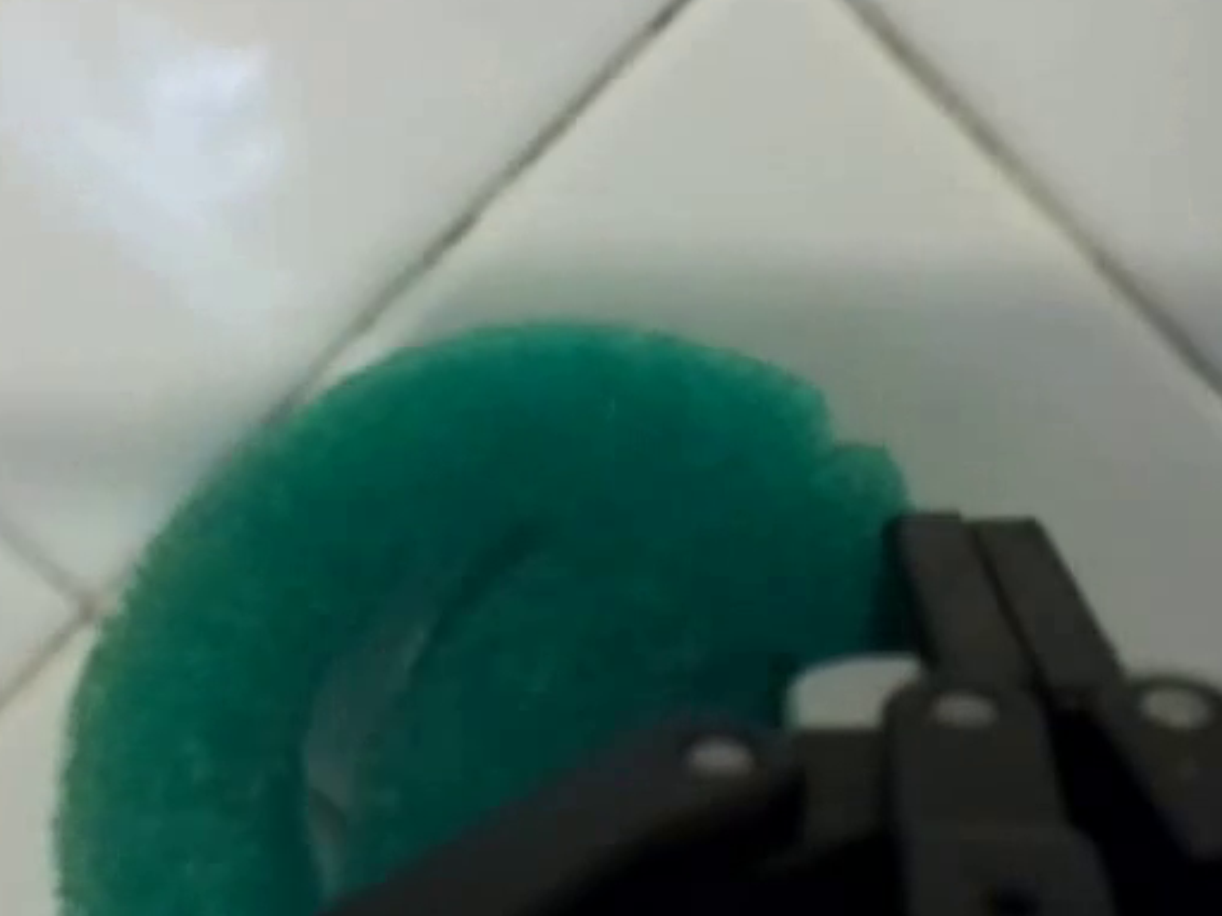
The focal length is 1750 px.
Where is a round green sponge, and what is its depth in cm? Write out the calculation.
Position in the image: (529, 553)
Edges: (62, 782), (829, 424)
Size in pixels = sqrt((829 - 62)**2 + (782 - 424)**2) = 846 px
Actual size ~ 7.9 cm
Depth = focal length * actual size / size in pixels = 1750 * 7.9 / 846 = 16.3 cm
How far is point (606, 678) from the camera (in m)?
0.164
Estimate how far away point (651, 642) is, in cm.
16.3
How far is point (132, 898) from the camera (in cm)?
16.2
